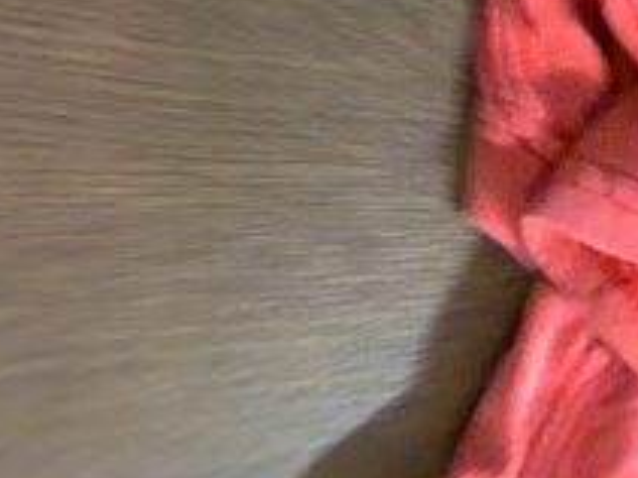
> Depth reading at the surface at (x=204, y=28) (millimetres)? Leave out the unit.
175
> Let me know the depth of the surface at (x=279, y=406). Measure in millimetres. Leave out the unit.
183
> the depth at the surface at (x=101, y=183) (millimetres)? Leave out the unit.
170
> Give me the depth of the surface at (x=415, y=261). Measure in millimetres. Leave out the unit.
191
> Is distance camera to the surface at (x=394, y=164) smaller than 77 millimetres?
No
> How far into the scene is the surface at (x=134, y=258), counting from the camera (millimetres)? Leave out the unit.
172
